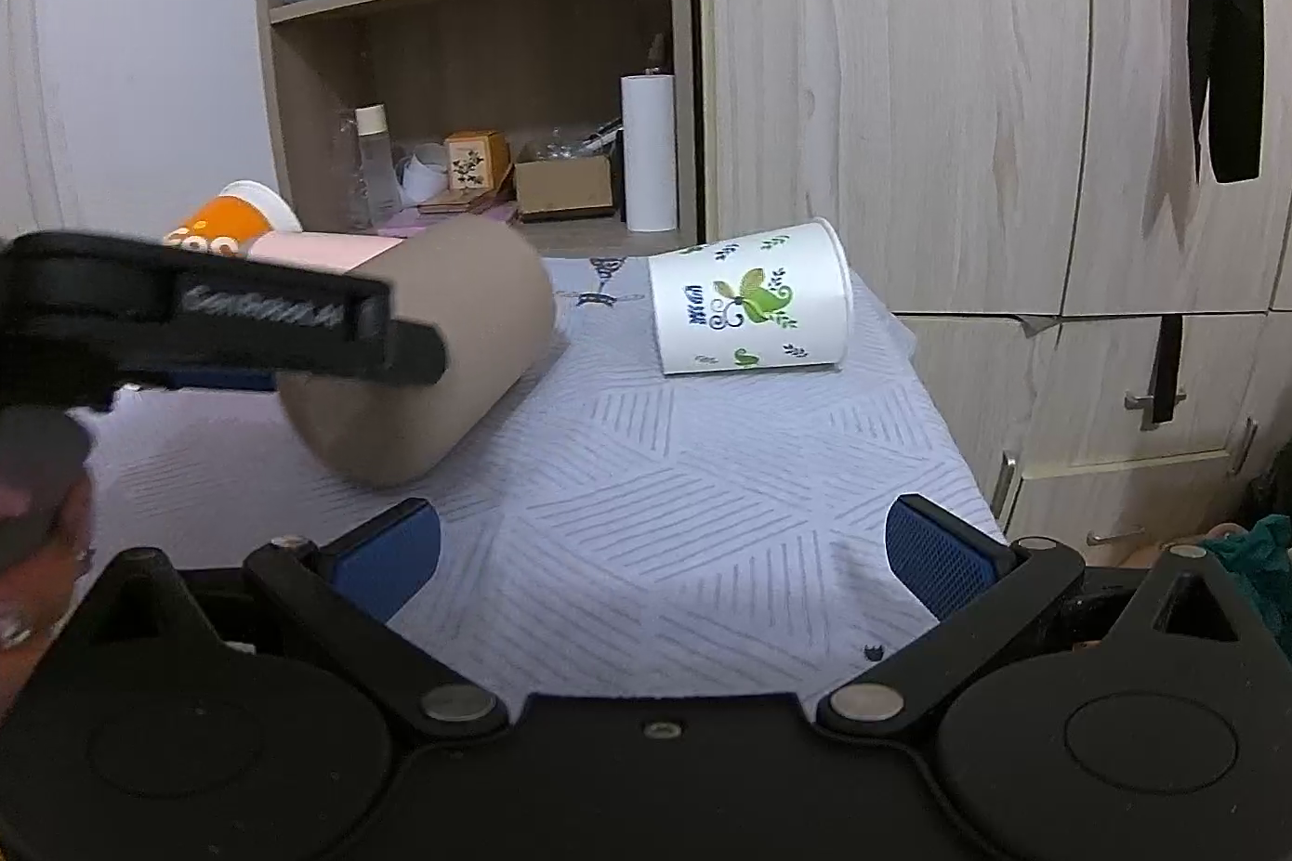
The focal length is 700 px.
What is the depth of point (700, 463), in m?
0.26
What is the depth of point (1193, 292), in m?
0.67
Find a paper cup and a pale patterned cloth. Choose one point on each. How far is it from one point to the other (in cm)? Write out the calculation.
Paper cup: pixel (749, 298), depth ≈ 29.1 cm
Pale patterned cloth: pixel (717, 466), depth ≈ 25.8 cm
Gap in the image plane ≈ 6.7 cm
Depth gap = 29.1 − 25.8 = 3.3 cm
Distance = √(gap in the image plane² + depth gap²) = √(6.7² + 3.3²) = 7.5 cm
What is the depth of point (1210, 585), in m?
0.07
